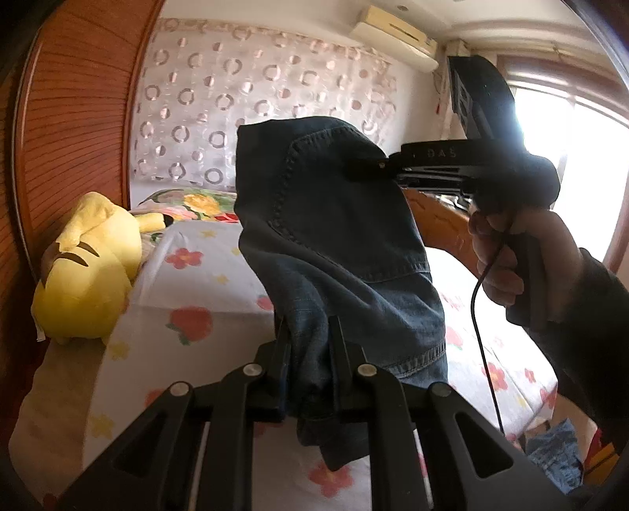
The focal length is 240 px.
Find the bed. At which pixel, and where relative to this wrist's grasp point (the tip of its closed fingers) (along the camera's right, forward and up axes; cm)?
(205,291), offset (-12.9, 13.9, -0.3)

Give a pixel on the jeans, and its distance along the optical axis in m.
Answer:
[338,244], 0.174 m

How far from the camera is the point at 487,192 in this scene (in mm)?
140

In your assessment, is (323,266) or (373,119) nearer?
(323,266)

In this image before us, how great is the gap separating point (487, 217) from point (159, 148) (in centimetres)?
214.9

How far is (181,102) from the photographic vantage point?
1.39 metres

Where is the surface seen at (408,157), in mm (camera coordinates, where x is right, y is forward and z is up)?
(65, 143, 69)

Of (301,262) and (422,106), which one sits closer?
(301,262)

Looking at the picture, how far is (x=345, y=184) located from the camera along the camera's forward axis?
194 millimetres

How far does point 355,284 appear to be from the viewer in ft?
0.46

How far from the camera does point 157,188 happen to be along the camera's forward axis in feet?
5.58

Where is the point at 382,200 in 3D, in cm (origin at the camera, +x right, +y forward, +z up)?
(6.0, 19.4, 5.1)

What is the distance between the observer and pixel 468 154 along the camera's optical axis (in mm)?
116

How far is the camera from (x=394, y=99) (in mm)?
1817

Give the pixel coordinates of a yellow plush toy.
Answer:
[87, 267]

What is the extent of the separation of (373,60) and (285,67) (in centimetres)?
79.7

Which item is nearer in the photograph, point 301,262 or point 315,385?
point 315,385

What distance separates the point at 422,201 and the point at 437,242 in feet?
1.26

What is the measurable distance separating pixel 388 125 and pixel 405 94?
405mm

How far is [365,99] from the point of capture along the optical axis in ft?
5.76
